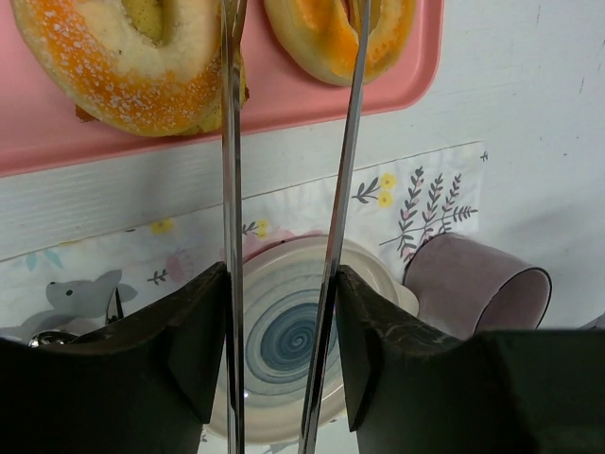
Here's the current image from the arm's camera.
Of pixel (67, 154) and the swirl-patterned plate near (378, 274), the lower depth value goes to pixel (67, 154).
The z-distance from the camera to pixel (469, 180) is 336 millimeters.
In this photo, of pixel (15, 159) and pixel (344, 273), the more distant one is pixel (15, 159).
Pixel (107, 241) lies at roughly 221 millimeters from the camera.
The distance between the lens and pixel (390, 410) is 64 millimeters.
